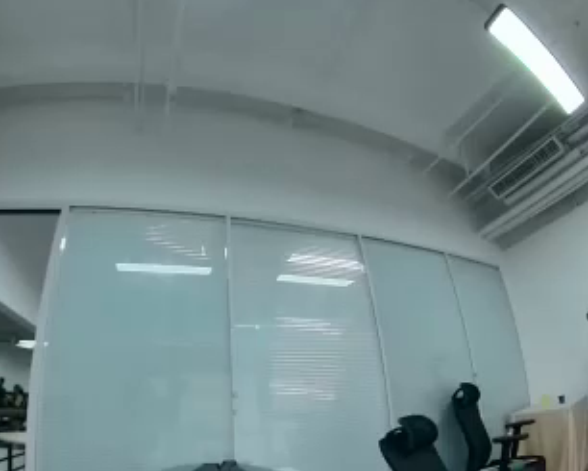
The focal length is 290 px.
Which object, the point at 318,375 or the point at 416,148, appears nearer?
the point at 318,375

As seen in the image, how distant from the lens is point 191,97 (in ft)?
8.034

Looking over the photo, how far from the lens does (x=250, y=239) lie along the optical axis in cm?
193.3

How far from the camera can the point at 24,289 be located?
6.783 ft

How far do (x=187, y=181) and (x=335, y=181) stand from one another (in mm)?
1273

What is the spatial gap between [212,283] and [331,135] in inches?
82.42

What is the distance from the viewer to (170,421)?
1116mm

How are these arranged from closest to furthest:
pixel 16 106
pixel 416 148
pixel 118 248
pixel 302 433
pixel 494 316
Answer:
pixel 302 433 < pixel 118 248 < pixel 16 106 < pixel 494 316 < pixel 416 148

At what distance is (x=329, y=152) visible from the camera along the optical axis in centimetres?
286.1

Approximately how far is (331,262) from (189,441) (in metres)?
1.490

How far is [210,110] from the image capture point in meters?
2.548

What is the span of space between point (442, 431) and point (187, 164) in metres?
2.692

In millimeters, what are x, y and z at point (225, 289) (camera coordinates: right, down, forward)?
(-396, 309, 1655)

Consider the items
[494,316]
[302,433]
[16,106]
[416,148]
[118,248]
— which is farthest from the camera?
[416,148]

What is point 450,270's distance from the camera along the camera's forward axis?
8.934 feet

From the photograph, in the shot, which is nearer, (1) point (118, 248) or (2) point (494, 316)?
(1) point (118, 248)

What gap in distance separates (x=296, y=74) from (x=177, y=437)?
8.547ft

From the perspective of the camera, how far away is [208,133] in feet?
7.734

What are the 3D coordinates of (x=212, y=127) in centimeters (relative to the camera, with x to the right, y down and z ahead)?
(-65.0, -92.9, 241.8)

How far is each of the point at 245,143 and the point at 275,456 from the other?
2299mm

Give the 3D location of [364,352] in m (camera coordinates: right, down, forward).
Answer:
(0.482, 0.739, 1.813)

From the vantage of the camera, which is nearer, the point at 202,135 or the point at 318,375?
the point at 318,375

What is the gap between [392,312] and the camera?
2.104 m
